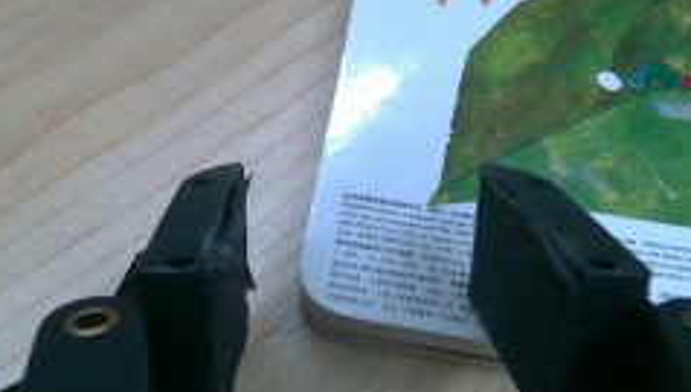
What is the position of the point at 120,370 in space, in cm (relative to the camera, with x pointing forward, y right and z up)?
(5.9, -2.2, -1.7)

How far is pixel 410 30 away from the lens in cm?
15.0

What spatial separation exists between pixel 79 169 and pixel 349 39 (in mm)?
68

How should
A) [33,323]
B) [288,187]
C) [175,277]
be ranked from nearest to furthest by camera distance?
[175,277] < [33,323] < [288,187]

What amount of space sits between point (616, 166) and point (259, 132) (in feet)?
0.244

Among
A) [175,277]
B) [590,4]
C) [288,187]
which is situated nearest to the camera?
[175,277]

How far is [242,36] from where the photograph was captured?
0.155 metres

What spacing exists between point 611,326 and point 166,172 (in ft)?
0.305

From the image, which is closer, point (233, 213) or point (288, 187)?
point (233, 213)

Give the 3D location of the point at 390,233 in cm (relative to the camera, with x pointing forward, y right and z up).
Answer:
(12.1, 0.8, -0.7)

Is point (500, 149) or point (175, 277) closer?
point (175, 277)

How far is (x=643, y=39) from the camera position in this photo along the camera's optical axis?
5.87 inches

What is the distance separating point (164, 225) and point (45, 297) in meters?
0.052

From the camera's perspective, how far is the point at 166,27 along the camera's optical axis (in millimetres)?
155

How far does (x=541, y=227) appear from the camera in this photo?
0.260 feet

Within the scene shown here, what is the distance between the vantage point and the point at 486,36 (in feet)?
0.492

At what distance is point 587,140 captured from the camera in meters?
0.133

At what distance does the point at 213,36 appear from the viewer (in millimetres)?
155

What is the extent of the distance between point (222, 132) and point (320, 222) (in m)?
0.035

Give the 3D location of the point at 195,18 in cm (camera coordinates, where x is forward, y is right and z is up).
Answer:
(15.7, -3.8, 4.5)

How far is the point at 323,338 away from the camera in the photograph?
0.117m

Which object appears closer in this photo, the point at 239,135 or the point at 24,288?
the point at 24,288

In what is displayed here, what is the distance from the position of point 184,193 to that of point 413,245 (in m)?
0.048
